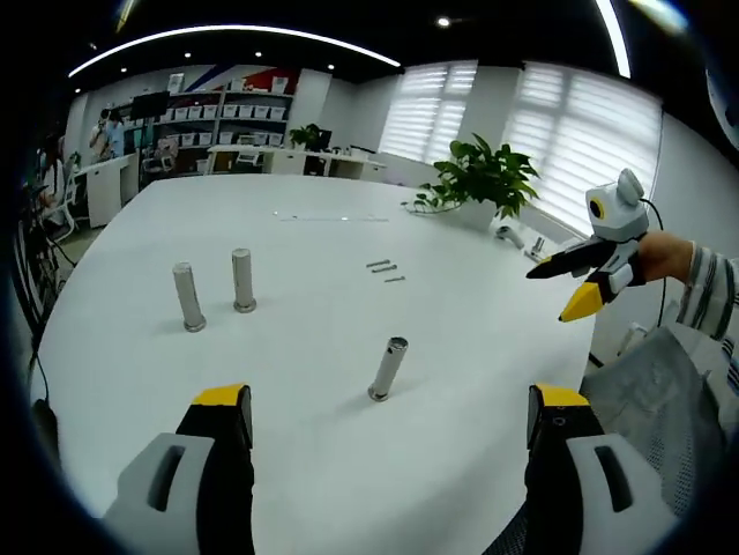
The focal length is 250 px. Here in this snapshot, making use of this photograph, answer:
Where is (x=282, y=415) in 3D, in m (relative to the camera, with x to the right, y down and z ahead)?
(-0.076, 0.098, 0.150)

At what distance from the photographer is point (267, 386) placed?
6.58 inches

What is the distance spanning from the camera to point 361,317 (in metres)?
0.28

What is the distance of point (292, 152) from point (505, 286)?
2.84m

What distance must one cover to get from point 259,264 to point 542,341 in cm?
44.3

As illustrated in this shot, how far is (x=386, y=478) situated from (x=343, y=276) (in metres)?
0.26

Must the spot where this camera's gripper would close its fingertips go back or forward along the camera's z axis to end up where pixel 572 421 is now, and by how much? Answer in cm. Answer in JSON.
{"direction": "back", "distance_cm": 4.9}

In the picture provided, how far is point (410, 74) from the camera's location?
3152 millimetres

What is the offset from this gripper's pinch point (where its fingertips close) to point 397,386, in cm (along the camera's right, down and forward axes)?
(0.7, 3.4, 8.9)

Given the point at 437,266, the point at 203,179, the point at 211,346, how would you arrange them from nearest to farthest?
the point at 211,346 → the point at 437,266 → the point at 203,179

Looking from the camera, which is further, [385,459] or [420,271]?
[420,271]

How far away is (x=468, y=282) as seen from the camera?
43.8 cm

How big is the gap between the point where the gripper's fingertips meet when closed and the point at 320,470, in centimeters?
8.1

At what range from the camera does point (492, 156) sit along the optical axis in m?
0.78

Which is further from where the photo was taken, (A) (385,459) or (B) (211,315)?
(B) (211,315)

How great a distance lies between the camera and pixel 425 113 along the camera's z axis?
3.08 metres

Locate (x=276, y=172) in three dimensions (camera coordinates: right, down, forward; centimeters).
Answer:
(-128.4, -129.1, 247.2)

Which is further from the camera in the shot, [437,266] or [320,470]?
[437,266]

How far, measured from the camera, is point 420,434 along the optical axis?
16.7cm

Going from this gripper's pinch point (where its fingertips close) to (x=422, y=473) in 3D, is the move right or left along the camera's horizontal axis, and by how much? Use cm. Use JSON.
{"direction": "right", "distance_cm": 2.3}

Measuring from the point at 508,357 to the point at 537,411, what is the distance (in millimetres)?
213

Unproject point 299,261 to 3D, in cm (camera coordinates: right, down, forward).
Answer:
(-12.6, -3.1, 34.3)

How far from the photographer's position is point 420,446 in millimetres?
157

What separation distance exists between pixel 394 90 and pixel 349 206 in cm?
441.3

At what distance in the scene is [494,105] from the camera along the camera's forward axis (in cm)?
215.9

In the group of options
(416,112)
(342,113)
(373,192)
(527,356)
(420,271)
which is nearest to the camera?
(527,356)

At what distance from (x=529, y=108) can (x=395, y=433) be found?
10.084 ft
